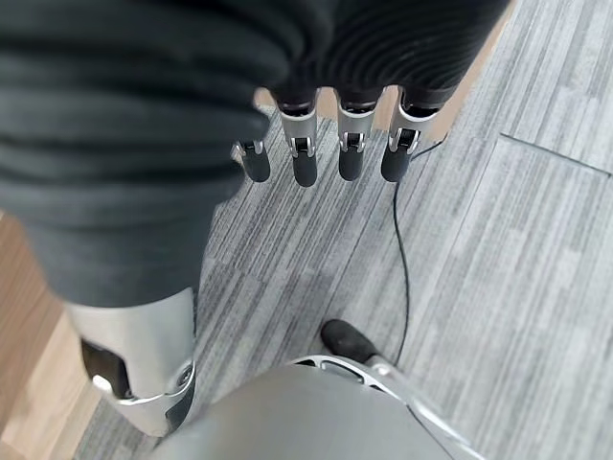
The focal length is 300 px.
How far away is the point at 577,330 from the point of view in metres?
0.548

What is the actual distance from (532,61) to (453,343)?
623 mm

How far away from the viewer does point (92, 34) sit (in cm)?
3.7

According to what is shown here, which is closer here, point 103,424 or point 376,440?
point 376,440

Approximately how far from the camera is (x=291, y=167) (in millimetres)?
658

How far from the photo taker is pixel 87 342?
0.062 metres

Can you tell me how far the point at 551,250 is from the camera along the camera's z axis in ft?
1.884

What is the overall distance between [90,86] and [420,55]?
0.202ft

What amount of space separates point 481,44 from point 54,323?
745 mm

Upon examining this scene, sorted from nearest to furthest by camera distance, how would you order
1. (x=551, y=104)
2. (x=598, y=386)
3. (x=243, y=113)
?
(x=243, y=113), (x=598, y=386), (x=551, y=104)

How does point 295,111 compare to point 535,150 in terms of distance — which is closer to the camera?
point 295,111

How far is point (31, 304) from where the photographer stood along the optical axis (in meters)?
0.586

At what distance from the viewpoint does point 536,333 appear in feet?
1.815

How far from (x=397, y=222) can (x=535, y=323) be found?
0.310 metres

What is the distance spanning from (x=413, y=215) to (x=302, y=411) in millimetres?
535

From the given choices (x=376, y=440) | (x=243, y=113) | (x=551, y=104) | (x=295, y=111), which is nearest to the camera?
(x=243, y=113)

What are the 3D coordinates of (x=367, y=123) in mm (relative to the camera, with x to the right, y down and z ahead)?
(36, -60, 148)

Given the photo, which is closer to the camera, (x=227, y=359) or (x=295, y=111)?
(x=295, y=111)

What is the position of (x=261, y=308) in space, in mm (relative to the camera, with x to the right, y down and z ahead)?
(-66, 131, 610)

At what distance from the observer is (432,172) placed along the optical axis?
2.045 ft

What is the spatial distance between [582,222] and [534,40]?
0.412m

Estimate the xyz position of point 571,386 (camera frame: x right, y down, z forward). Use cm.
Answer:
(50.3, 25.9, 53.6)

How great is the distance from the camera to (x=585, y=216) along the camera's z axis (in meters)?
0.577
